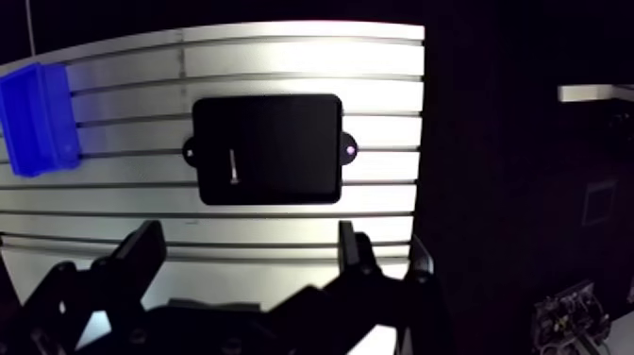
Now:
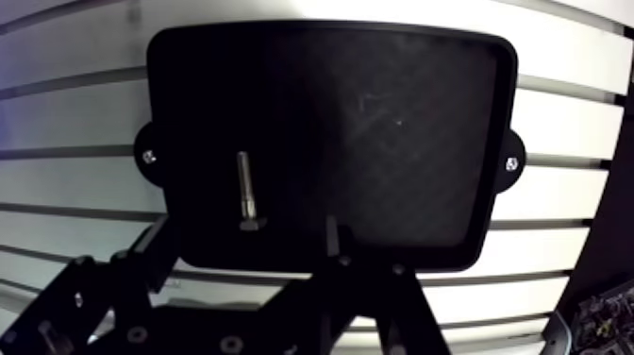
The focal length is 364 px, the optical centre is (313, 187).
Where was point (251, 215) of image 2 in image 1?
[234, 177]
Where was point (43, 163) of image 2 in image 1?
[128, 159]
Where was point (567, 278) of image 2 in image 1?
[412, 217]
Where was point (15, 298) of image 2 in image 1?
[86, 252]
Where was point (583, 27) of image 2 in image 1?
[387, 82]
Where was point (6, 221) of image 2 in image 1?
[92, 195]
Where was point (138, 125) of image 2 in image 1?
[184, 139]
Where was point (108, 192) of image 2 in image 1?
[165, 172]
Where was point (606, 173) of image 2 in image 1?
[418, 153]
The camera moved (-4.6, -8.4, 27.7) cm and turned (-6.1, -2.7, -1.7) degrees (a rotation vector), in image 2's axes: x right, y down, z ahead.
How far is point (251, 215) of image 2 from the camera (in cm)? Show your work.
In image 1: (234, 177)
Lens distortion: small
With the camera's turn undone = (234, 177) rotated by (6.1, 2.7, 1.7) degrees = (252, 136)
Parallax in y = 136 - 215 = -79 px
Pixels from centre = 136 - 187 = -51 px
Depth = (focal length · move down - pixels from centre · move ahead) / parallax = (364 · (-8.4) - (-51) · 27.7) / (-79) = (-3057.6 - (-1412.7)) / (-79) = -1644.9 / (-79) = 20.8 cm
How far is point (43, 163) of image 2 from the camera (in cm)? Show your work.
In image 1: (128, 159)
Lens distortion: too large to triangulate
Estimated depth ≈ 22.0 cm
